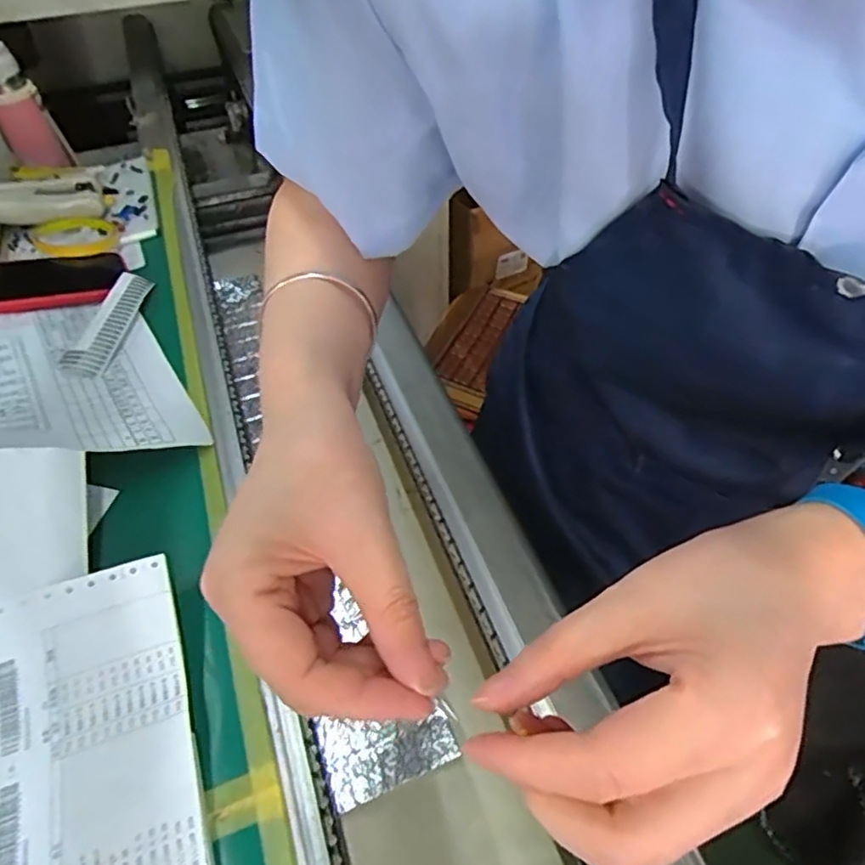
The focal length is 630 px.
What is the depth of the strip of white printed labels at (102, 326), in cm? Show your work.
Endpoints: (146, 279), (75, 374)
Physical size ≈ 11.2 cm
Size in the image = √((146 - 75)² + (374 - 279)²) = 119 px
Depth = focal length × physical size / size in the image = 630 × 11.2 / 119 = 59.3 cm
